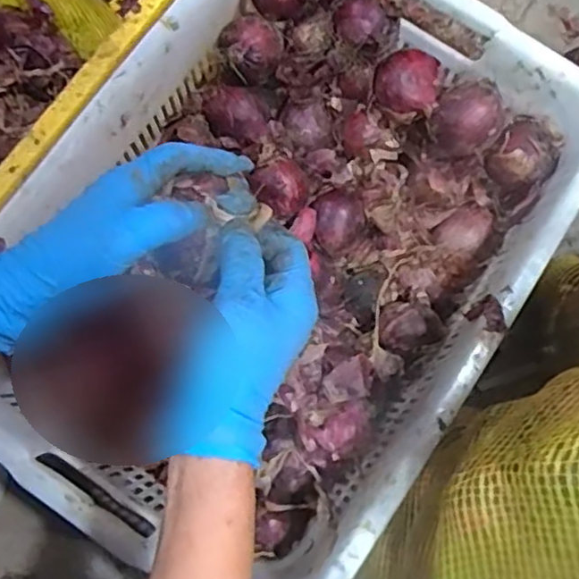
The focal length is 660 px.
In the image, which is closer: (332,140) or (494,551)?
(494,551)

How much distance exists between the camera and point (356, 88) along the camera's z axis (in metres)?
0.757

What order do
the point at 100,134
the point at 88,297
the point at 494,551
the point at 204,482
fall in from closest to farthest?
the point at 204,482 → the point at 88,297 → the point at 494,551 → the point at 100,134

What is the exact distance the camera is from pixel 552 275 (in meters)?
0.852

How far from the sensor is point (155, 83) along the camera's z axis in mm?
677

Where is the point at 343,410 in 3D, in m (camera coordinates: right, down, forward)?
(0.058, 0.130, 0.712)

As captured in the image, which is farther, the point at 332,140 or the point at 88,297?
the point at 332,140

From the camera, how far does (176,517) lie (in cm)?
34.4

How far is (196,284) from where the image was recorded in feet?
1.385

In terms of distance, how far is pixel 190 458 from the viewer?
34.9 centimetres

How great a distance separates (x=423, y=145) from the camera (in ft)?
2.399

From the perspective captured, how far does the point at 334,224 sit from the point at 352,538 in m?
0.342

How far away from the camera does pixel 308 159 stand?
750 millimetres

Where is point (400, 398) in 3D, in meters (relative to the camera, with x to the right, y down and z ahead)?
(0.125, 0.123, 0.746)

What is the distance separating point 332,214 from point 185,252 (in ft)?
1.215

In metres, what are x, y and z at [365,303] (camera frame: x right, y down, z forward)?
(0.088, 0.016, 0.773)

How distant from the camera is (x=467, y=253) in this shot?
28.77 inches

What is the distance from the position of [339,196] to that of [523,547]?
1.446 feet

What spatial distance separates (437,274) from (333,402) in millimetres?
184

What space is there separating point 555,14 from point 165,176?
848mm

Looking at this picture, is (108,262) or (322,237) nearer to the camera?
(108,262)

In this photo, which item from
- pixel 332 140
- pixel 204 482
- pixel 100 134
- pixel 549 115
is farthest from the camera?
pixel 332 140

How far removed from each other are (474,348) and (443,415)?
0.068 meters
